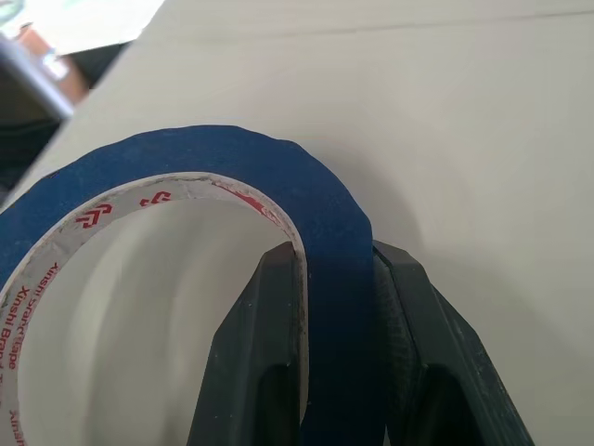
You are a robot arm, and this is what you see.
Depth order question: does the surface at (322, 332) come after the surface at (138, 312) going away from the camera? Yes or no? No
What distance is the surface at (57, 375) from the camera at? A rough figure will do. Around 11 cm.
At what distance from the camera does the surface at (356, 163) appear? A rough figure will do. Roughly 14 cm.
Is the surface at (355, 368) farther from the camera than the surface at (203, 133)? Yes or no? No
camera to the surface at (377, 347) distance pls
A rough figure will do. It's 7 cm away.
